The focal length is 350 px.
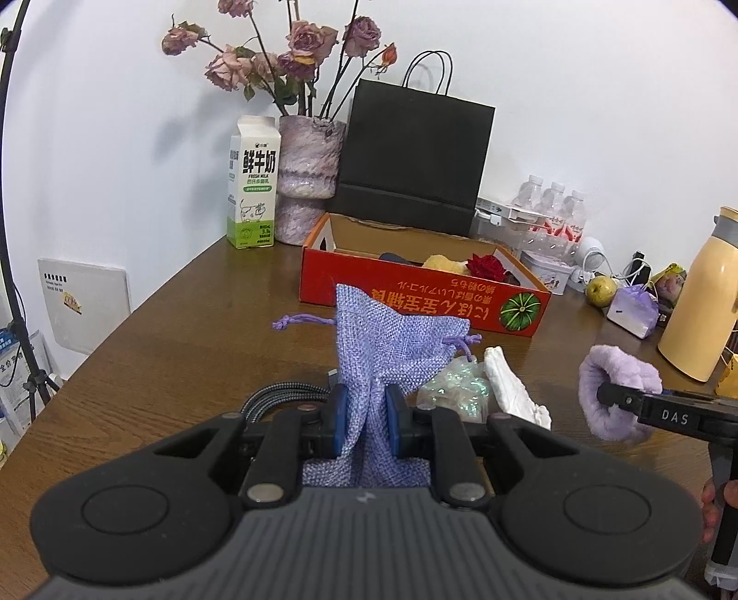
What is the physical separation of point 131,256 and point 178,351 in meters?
0.642

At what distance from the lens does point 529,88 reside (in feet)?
1.903

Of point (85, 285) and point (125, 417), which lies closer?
point (125, 417)

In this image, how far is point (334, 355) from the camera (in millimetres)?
338

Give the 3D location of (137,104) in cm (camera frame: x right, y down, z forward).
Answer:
(-54.1, -47.7, 57.0)

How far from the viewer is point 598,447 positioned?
9.95 inches

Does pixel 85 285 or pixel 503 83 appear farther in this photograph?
pixel 85 285

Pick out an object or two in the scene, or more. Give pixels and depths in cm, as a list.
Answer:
- brown table (184,360): 28.4 cm

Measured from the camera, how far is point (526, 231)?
616 millimetres

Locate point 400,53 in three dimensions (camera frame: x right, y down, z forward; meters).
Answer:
(0.067, -0.516, 0.560)

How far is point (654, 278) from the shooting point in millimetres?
715

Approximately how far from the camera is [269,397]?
0.829ft

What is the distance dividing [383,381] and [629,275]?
95.0 cm

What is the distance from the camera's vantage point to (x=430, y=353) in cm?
16.9

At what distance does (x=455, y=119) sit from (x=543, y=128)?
0.266 m

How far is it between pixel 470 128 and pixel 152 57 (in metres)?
0.730

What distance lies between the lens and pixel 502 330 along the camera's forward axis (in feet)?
1.426

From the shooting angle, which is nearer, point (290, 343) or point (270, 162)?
point (290, 343)
